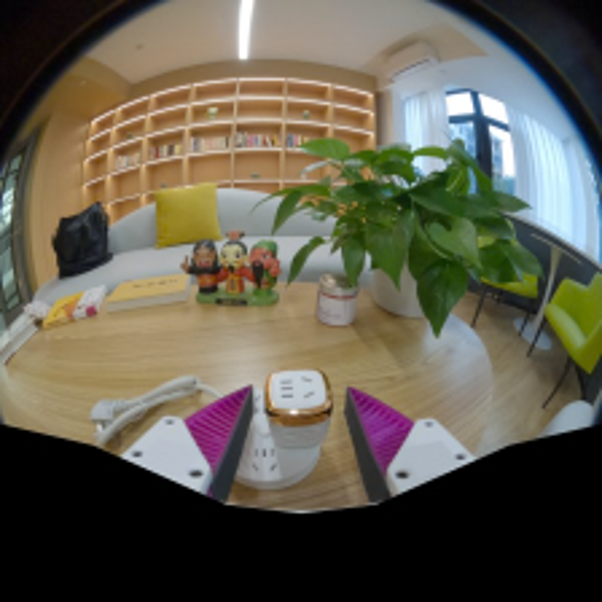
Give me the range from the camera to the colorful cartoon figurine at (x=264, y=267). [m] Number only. 0.433
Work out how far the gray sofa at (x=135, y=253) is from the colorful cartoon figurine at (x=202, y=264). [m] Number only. 0.943
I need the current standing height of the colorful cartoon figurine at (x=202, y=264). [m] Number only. 0.113
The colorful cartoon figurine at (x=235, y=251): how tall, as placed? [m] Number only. 0.130
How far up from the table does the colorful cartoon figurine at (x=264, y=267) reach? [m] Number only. 0.110
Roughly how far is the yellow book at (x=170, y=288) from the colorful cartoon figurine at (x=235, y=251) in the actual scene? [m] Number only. 0.171
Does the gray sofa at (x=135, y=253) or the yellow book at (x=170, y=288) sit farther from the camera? gray sofa
